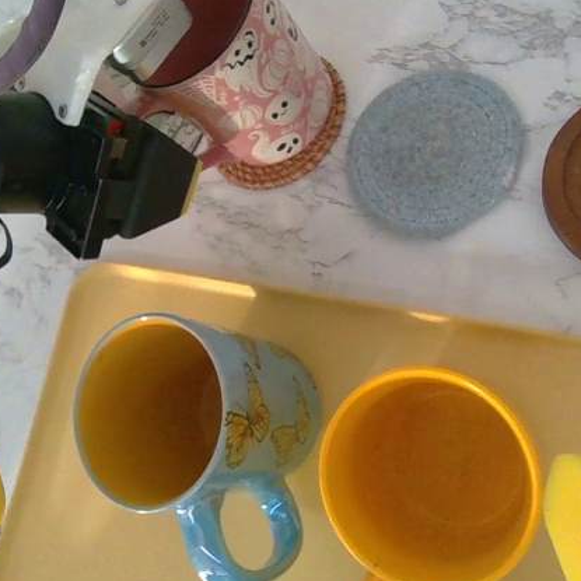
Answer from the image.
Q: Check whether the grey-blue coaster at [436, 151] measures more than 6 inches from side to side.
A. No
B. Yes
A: A
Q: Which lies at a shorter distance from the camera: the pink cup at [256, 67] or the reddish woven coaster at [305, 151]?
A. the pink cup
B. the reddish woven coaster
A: A
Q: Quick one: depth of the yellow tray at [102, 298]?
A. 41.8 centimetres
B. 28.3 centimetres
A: A
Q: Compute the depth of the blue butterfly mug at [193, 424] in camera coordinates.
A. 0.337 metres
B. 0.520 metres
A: A
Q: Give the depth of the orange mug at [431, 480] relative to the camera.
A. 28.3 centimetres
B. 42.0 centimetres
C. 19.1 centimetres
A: A
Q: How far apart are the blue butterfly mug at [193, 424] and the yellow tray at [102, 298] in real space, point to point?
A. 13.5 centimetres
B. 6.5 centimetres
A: A
